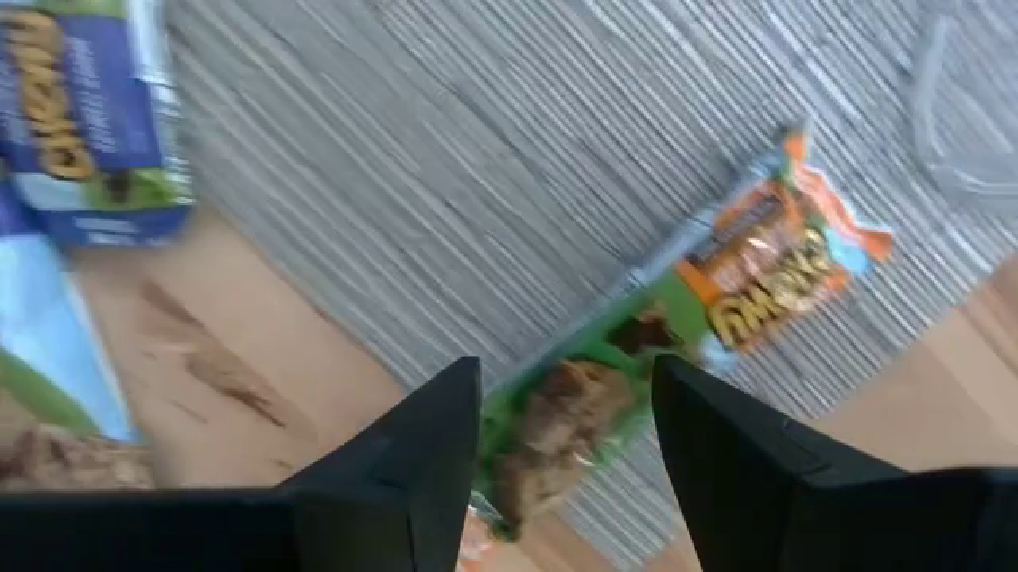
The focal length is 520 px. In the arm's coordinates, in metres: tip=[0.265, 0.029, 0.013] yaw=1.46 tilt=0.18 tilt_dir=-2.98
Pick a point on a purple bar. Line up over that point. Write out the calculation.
Purple bar: pixel (72, 127)
Spot straight below the gripper: (566, 358)
Gap right in the picture ≈ -0.106 m
Gap up in the picture ≈ 0.052 m
Picture right, in the arm's axes = (cos(yaw), sin(yaw)) = (cos(1.46), sin(1.46)) = (0.111, 0.994)
Picture up, in the arm's axes = (-sin(yaw), cos(yaw)) = (-0.994, 0.111)
Move = gap right * picture right + gap up * picture up = -0.106 * (0.111, 0.994) + 0.052 * (-0.994, 0.111) = (-0.063, -0.100) m
Target = tip + move = (0.265, 0.029) + (-0.063, -0.100) = (0.202, -0.071) m
Distance to move = sqrt((-0.063)^2 + (-0.100)^2) = 0.118 m
Already lined up (within 0.02 m)? 0.118 >= 0.02, so no
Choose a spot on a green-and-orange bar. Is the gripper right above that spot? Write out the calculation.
Green-and-orange bar: pixel (700, 302)
Spot straight below the gripper: (566, 358)
Gap right in the picture ≈ 0.031 m
Gap up in the picture ≈ 0.013 m
Picture right, in the arm's axes = (cos(yaw), sin(yaw)) = (cos(1.46), sin(1.46)) = (0.111, 0.994)
Picture up, in the arm's axes = (-sin(yaw), cos(yaw)) = (-0.994, 0.111)
Move = gap right * picture right + gap up * picture up = 0.031 * (0.111, 0.994) + 0.013 * (-0.994, 0.111) = (-0.009, 0.032) m
Target = tip + move = (0.265, 0.029) + (-0.009, 0.032) = (0.256, 0.061) m
Distance to move = sqrt((-0.009)^2 + 0.032^2) = 0.033 m
Lined up (within 0.02 m)? 0.033 >= 0.02, so no
